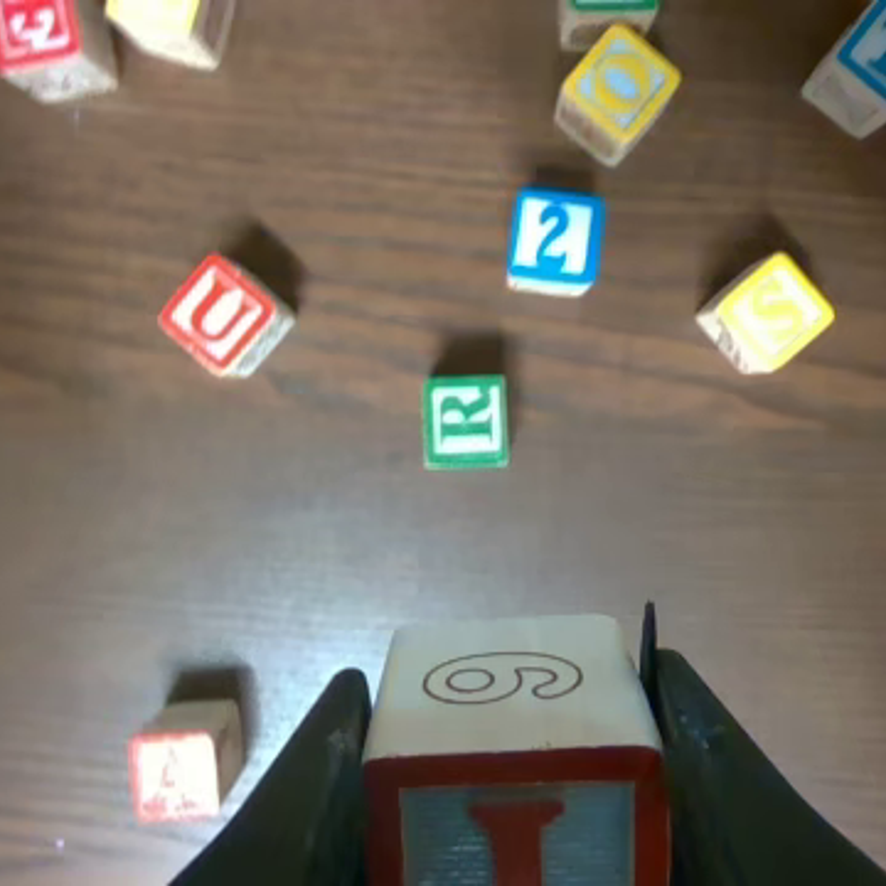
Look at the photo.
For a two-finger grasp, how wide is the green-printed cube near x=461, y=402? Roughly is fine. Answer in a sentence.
I'd say 3 cm.

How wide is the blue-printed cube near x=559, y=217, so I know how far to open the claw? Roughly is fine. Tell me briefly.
Just about 3 cm.

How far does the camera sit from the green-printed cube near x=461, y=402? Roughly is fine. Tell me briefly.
Close to 27 cm.

